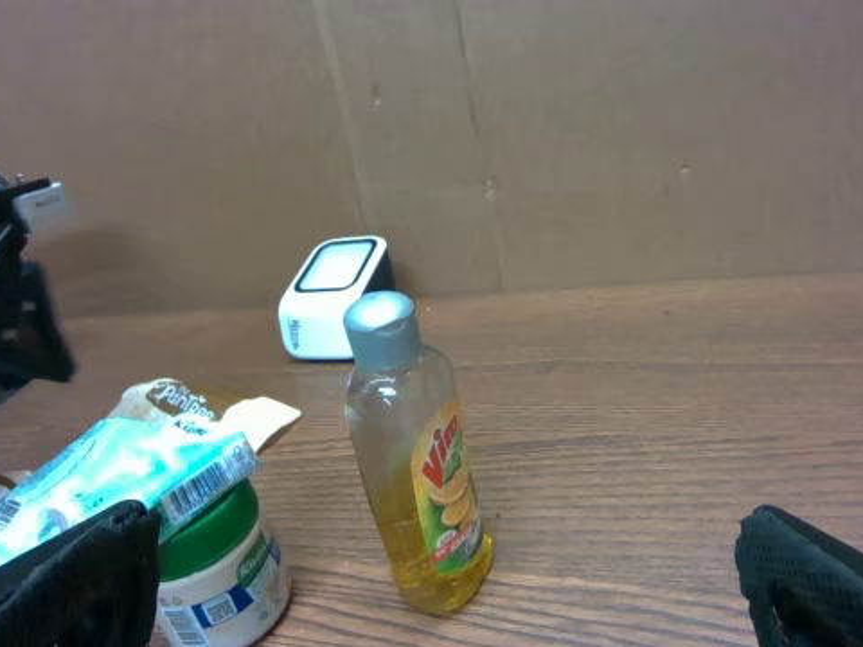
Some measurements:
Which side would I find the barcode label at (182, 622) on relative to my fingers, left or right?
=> I'm going with left.
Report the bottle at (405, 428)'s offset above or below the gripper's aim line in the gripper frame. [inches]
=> The gripper should go 3 inches down.
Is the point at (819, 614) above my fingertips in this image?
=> No.
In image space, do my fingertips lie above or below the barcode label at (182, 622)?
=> The fingertips appear above the barcode label at (182, 622) in the shot.
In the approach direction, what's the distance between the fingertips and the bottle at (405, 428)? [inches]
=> 5 inches or so.
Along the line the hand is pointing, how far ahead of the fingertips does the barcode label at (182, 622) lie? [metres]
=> Roughly 0.12 metres ahead of the tips.
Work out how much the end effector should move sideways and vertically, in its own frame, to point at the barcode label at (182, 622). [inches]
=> Shift 5 inches left and 7 inches down.
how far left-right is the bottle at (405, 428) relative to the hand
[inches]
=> From here, 1 inch left.
